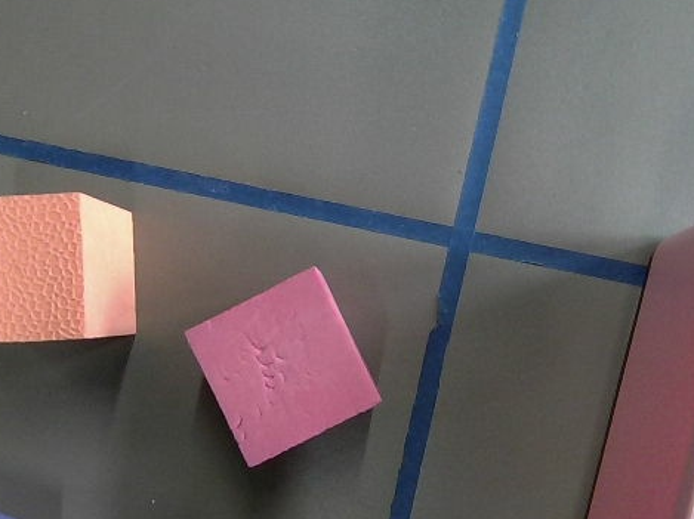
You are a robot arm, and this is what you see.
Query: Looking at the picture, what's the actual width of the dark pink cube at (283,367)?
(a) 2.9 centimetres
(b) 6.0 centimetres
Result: (b) 6.0 centimetres
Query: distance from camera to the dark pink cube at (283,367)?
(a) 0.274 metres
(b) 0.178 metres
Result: (a) 0.274 metres
